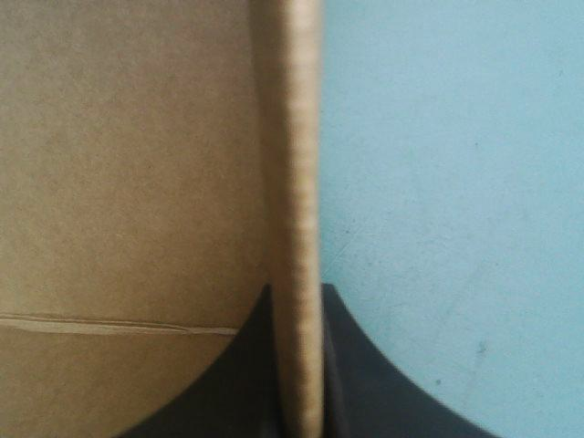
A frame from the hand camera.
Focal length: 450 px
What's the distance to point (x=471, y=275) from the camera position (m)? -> 0.320
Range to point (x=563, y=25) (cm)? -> 35.5
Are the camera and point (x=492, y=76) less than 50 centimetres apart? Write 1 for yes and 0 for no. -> 1
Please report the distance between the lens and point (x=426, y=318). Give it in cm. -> 31.6
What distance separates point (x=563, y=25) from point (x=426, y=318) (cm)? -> 25.2
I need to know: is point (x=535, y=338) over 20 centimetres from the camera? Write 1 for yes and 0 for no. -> 1
